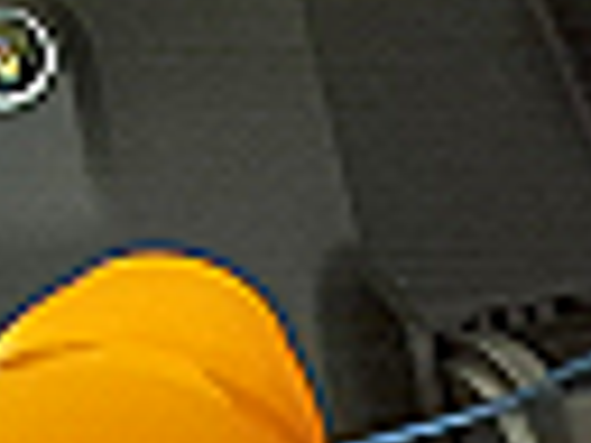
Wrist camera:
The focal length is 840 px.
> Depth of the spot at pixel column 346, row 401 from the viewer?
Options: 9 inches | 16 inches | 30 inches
16 inches
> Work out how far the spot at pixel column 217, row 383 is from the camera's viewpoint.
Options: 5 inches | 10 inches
5 inches
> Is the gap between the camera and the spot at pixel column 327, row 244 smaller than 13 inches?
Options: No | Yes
No
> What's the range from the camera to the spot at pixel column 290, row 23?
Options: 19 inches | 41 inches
19 inches
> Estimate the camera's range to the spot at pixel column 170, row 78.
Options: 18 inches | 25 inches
18 inches
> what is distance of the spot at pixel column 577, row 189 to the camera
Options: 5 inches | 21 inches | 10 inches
21 inches
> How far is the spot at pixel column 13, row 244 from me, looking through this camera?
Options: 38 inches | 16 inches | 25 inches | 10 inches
16 inches
